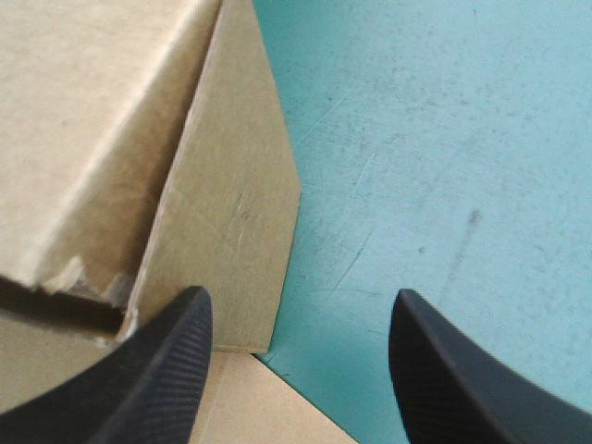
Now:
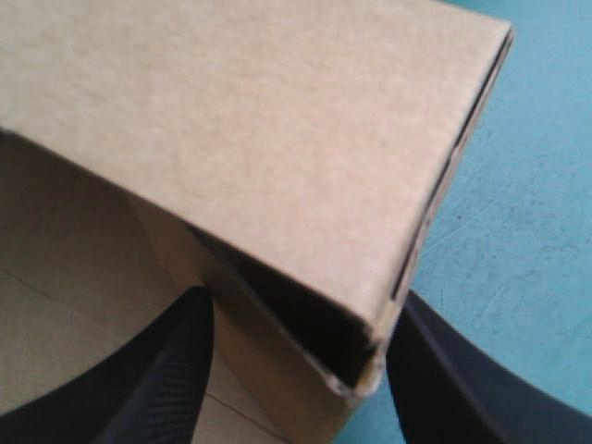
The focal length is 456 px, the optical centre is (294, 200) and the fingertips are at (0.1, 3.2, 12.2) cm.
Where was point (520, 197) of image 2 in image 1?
[382, 67]
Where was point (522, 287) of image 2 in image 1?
[389, 150]
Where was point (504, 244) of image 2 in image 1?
[372, 115]
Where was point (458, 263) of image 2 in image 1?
[333, 141]
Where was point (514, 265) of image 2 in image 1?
[381, 132]
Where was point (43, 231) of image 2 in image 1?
out of view
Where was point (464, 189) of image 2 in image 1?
[332, 70]
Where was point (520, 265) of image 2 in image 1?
[386, 131]
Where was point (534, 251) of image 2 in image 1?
[397, 115]
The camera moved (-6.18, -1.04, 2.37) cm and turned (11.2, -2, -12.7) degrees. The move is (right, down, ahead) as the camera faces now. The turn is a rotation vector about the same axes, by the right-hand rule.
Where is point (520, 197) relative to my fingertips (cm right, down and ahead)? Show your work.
Same point in image 1: (382, 67)
Lens distortion: small
Without the rotation = (382, 67) rotated by (-11.2, 2, 12.7) degrees = (412, 182)
Shift in x = 412 - 520 = -108 px
Pixels from centre = 412 - 294 = 118 px
Depth = (focal length * move right - pixels from centre * move ahead) / shift = (456 * (-6.18) - 118 * 2.37) / (-108) = (-2818.08 - 279.66) / (-108) = -3097.74 / (-108) = 28.7 cm
Right of the camera ≈ 14.0 cm
Down from the camera ≈ -0.2 cm
From the fingertips = (right, down, depth) - fingertips = (14.0, -0.2, 28.7) - (0.1, 3.2, 12.2) = (13.9, -3.4, 16.5) cm
Would the fingertips close on that exact spot? no
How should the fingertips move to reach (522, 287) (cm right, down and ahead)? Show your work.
Same point in image 1: (389, 150)
Lens distortion: small
Without the rotation = (389, 150) rotated by (-11.2, 2, 12.7) degrees = (405, 263)
Shift in x = 405 - 522 = -117 px
Pixels from centre = 405 - 294 = 111 px
Depth = (focal length * move right - pixels from centre * move ahead) / shift = (456 * (-6.18) - 111 * 2.37) / (-117) = (-2818.08 - 263.07) / (-117) = -3081.15 / (-117) = 26.3 cm
Right of the camera ≈ 13.0 cm
Down from the camera ≈ 4.9 cm
From the fingertips = (right, down, depth) - fingertips = (13.0, 4.9, 26.3) - (0.1, 3.2, 12.2) = (12.9, 1.7, 14.1) cm
Would the fingertips close on that exact spot? no
